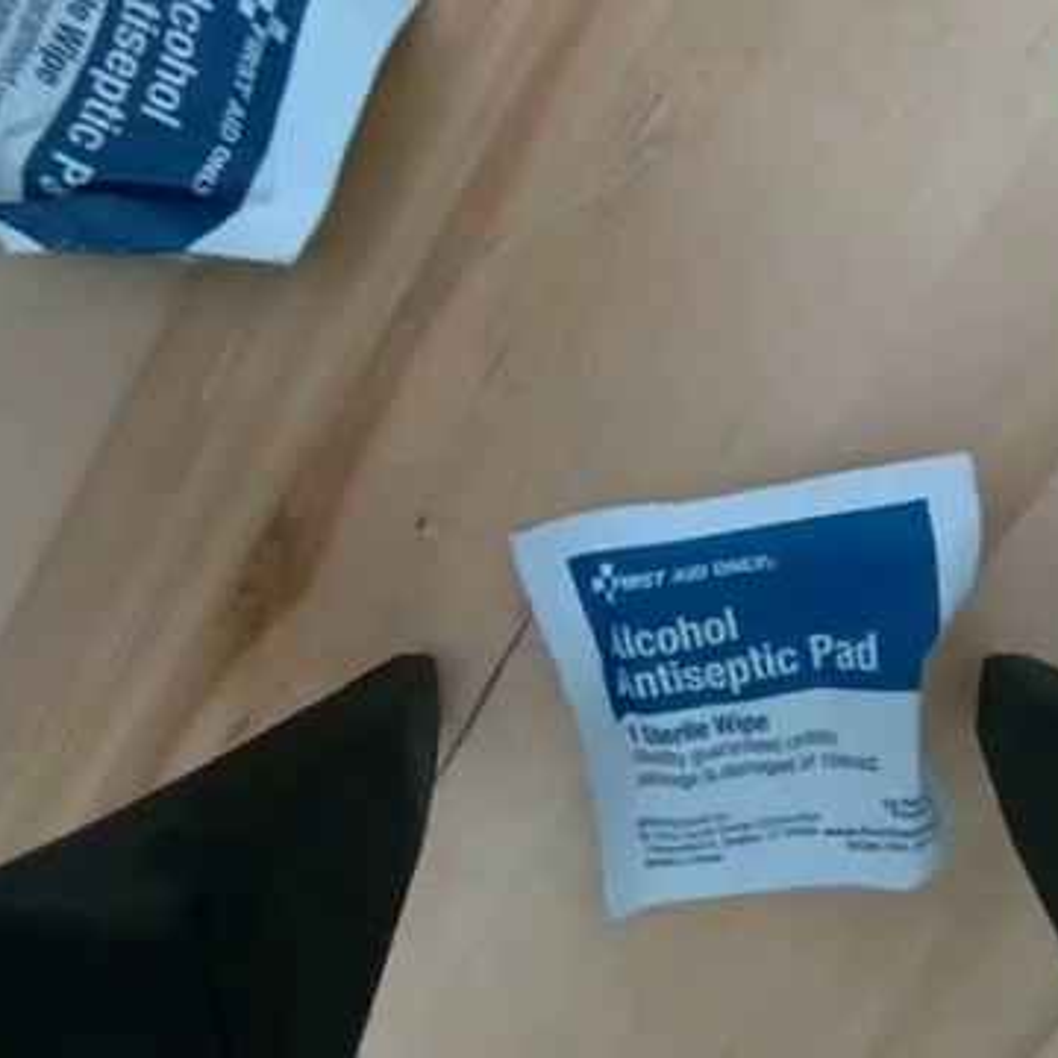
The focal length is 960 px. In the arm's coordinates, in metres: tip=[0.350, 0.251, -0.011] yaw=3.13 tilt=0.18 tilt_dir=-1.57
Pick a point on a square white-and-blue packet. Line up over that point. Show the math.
Square white-and-blue packet: pixel (762, 686)
Spot straight below the gripper: (722, 706)
Error right in the image ≈ 0.004 m
Error up in the image ≈ 0.003 m
Image right, in the arm's axes = (cos(yaw), sin(yaw)) = (cos(3.13), sin(3.13)) = (-1.000, 0.012)
Image up, in the arm's axes = (-sin(yaw), cos(yaw)) = (-0.012, -1.000)
Move = error right × image right + error up × image up = 0.004 × (-1.000, 0.012) + 0.003 × (-0.012, -1.000) = (-0.004, -0.003) m
Goal = tip + move = (0.350, 0.251) + (-0.004, -0.003) = (0.346, 0.248) m
Length of the move = √((-0.004)² + (-0.003)²) = 0.005 m
Lined up before moving (within 0.02 m)? 0.005 < 0.02, so yes
